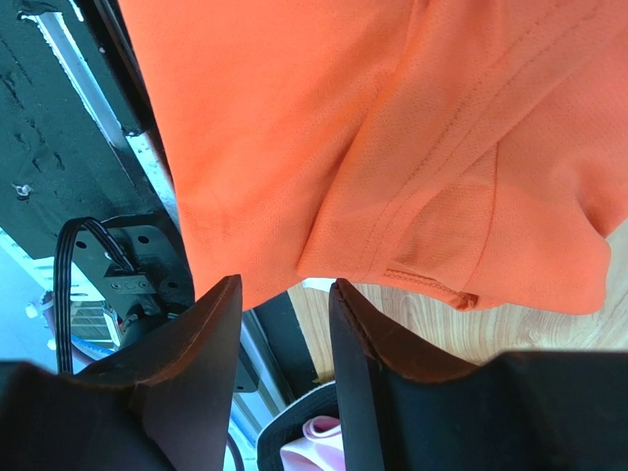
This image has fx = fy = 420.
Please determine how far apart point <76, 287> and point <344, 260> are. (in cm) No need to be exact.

Around 19 cm.

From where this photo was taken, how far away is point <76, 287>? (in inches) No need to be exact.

Approximately 11 in.

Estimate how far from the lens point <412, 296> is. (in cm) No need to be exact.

26 cm from the camera.

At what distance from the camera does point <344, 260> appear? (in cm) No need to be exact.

22 cm from the camera.

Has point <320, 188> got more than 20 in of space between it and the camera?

no

